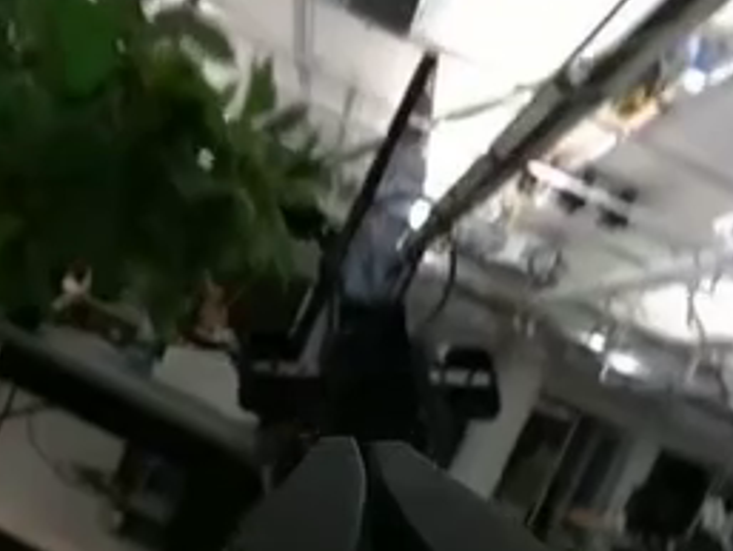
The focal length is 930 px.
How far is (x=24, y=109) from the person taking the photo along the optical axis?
40.4 centimetres

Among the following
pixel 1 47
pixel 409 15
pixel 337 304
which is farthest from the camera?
pixel 409 15

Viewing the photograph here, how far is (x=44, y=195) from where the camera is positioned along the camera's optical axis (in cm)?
42.2

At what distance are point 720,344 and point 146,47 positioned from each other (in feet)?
16.356

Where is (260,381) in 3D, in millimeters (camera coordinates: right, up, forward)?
(-74, -73, 633)

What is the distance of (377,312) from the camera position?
63.4 centimetres

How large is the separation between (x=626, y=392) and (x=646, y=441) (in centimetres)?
27.3

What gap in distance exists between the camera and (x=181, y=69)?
43.3cm

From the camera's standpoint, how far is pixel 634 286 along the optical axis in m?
5.071

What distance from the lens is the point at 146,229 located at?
45.0 centimetres

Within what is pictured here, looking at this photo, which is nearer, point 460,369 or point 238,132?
point 238,132

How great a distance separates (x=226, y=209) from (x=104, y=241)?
2.46 inches

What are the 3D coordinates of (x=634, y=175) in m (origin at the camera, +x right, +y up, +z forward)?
(1.413, 0.526, 5.103)

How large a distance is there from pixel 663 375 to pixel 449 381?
465.3 cm

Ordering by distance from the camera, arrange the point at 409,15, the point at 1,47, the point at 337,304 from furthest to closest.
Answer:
the point at 409,15, the point at 337,304, the point at 1,47

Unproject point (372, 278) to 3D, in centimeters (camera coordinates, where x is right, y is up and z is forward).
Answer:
(0.2, -0.3, 64.6)

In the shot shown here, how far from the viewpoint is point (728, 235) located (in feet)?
16.473

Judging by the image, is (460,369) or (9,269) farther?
(460,369)

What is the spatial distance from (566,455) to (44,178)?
4.882 metres

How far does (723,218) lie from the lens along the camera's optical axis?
16.538ft

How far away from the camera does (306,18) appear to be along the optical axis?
191.90 inches

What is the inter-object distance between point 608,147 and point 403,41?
1256mm

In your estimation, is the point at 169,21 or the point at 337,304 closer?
the point at 169,21
